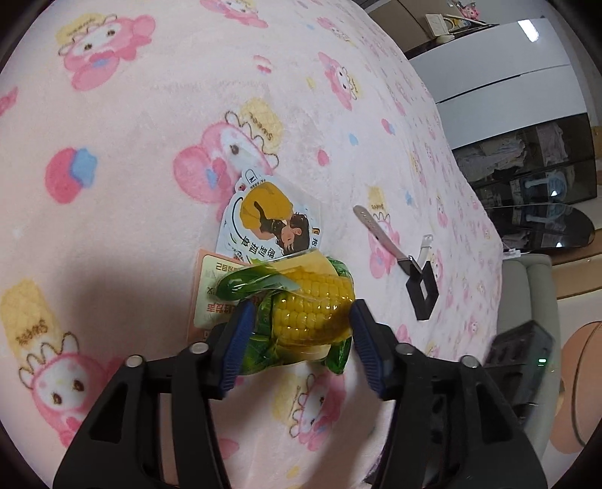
Query: Can you tell if the black square case @ <421, 289> is closer to the camera than the vacuum-packed corn cob @ <312, 308>? Yes or no?
Result: No.
Query: Camera-to-pink fleece blanket @ <158, 94> range (inches)?
Result: Approximately 3.9 in.
Query: How far away does the orange-edged card packet @ <211, 289> sit from the point where this was shot (inches)?
Result: Approximately 4.7 in.
Query: The spot at <297, 172> vs the spot at <250, 253>: is the first one farther from the camera? Yes or no?
Result: Yes.
Query: Find the difference in distance from the camera, the spot at <378, 220> versus the spot at <148, 356>. Measure in inches.
Result: Approximately 6.6 in.
Query: What distance separates the spot at <333, 384> from the camera (inches)?
Result: Approximately 7.0 in.
Query: Compare the depth of the spot at <490, 260> and the spot at <350, 61>. Which is farther?
Result: The spot at <490, 260>.
Query: need distance the vacuum-packed corn cob @ <312, 308> to the orange-edged card packet @ <211, 289>
Measure in inches.
Result: Approximately 2.2 in.
